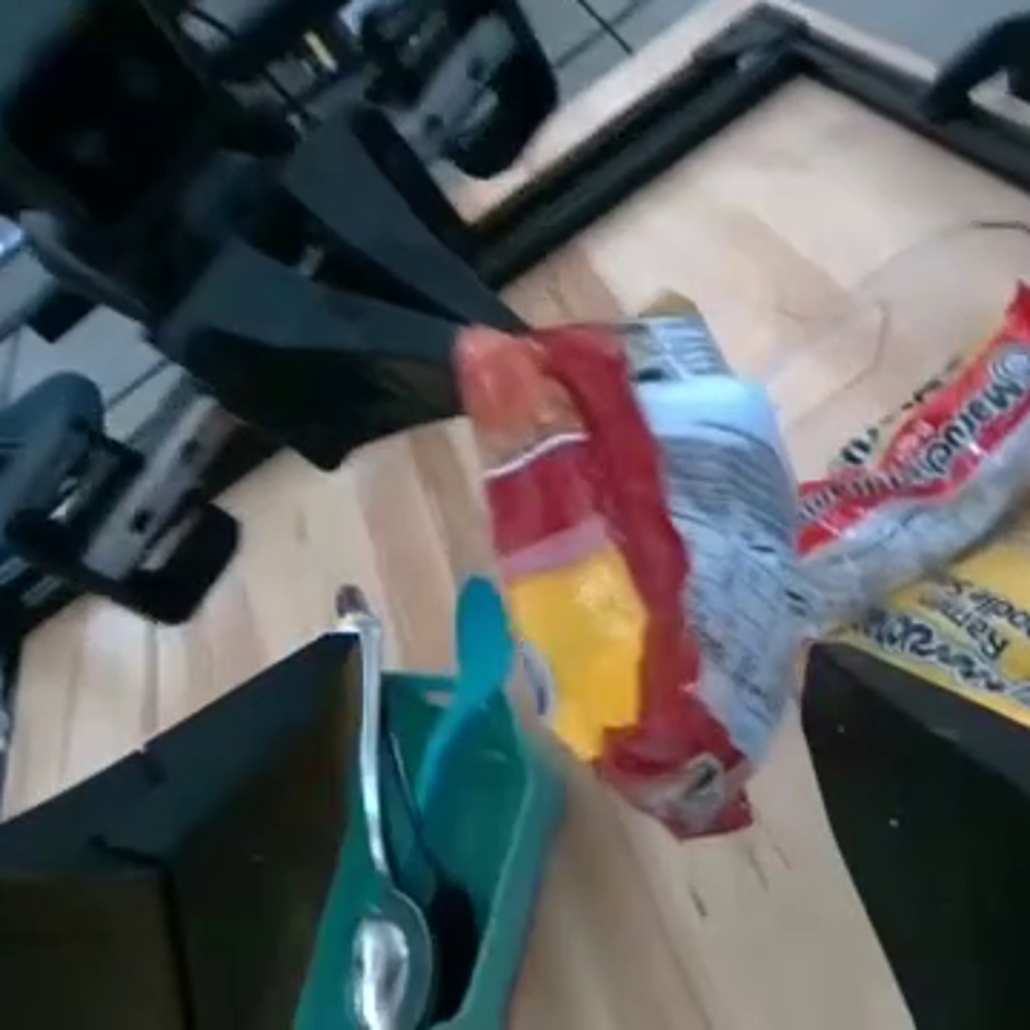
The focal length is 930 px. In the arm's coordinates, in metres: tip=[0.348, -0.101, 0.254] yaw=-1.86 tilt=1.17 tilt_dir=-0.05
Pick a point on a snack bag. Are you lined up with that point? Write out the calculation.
Snack bag: at (636, 482)
Where the gripper would land, going straight down: (714, 811)
Offset right in the picture ~ 0.003 m
Offset up in the picture ~ 0.046 m
Picture right, in the arm's axes = (cos(yaw), sin(yaw)) = (cos(-1.86), sin(-1.86)) = (-0.285, -0.958)
Picture up, in the arm's axes = (-sin(yaw), cos(yaw)) = (0.958, -0.285)
Move = offset right * picture right + offset up * picture up = 0.003 * (-0.285, -0.958) + 0.046 * (0.958, -0.285) = (0.043, -0.016) m
New position = tip + move = (0.348, -0.101) + (0.043, -0.016) = (0.391, -0.117) m
Length of the move = sqrt(0.043**2 + (-0.016)**2) = 0.046 m
Lined up (within 0.02 m)? 0.046 >= 0.02, so no
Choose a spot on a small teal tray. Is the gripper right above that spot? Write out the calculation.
Small teal tray: at (496, 802)
Where the gripper would land, going straight down: (714, 811)
Offset right in the picture ~ -0.156 m
Offset up in the picture ~ 0.125 m
Picture right, in the arm's axes = (cos(yaw), sin(yaw)) = (cos(-1.86), sin(-1.86)) = (-0.285, -0.958)
Picture up, in the arm's axes = (-sin(yaw), cos(yaw)) = (0.958, -0.285)
Move = offset right * picture right + offset up * picture up = -0.156 * (-0.285, -0.958) + 0.125 * (0.958, -0.285) = (0.164, 0.114) m
New position = tip + move = (0.348, -0.101) + (0.164, 0.114) = (0.512, 0.013) m
Length of the move = sqrt(0.164**2 + 0.114**2) = 0.200 m
Lined up (within 0.02 m)? 0.200 >= 0.02, so no
